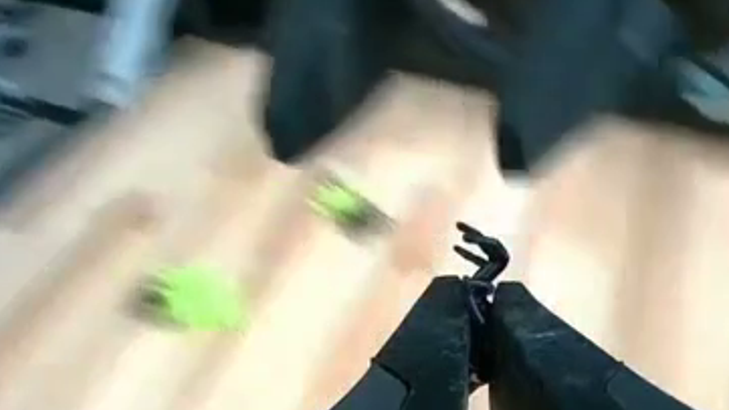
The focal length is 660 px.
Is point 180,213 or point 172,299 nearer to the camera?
point 172,299

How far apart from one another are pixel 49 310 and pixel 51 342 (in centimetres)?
2.2

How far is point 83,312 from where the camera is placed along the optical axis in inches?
14.18

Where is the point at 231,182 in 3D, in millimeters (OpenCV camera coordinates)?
(-84, -14, 434)

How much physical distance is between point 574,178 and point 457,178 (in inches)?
3.04

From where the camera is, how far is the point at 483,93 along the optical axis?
49.9 cm

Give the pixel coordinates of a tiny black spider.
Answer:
[495,255]

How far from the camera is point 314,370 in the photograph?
12.80 inches

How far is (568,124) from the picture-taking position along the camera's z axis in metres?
0.095

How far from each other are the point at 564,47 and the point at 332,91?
40mm

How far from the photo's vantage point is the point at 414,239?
387 mm

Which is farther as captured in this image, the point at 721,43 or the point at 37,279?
the point at 37,279

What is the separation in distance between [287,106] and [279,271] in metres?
0.283

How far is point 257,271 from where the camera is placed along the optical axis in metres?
0.376

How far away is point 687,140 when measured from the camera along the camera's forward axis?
1.465 ft

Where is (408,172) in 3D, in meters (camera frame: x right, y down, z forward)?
(0.031, -0.021, 0.434)

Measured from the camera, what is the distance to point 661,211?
394mm

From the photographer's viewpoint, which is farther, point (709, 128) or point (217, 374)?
point (709, 128)
